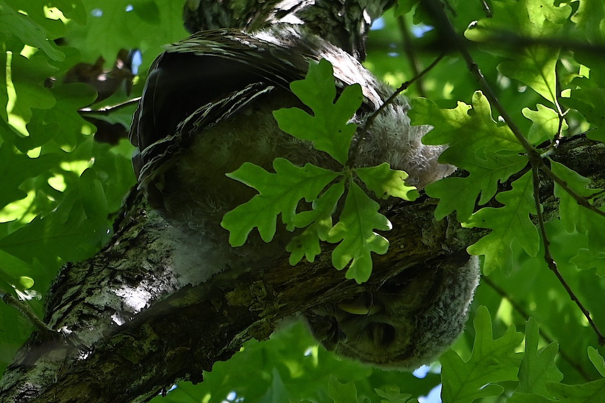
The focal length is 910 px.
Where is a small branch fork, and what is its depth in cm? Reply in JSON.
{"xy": [384, 105], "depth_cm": 82.1}
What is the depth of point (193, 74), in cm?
93.6
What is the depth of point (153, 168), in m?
0.933
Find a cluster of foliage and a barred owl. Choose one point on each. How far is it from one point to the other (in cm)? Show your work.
Cluster of foliage: at (315, 183), depth ≈ 79.3 cm
Barred owl: at (239, 129), depth ≈ 96.5 cm
Offset across the image ≈ 9.9 cm
Depth offset = 96.5 - 79.3 = 17.2 cm
Straight-line distance = √(offset across the image² + depth offset²) = √(9.9² + 17.2²) = 19.8 cm
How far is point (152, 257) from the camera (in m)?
1.003
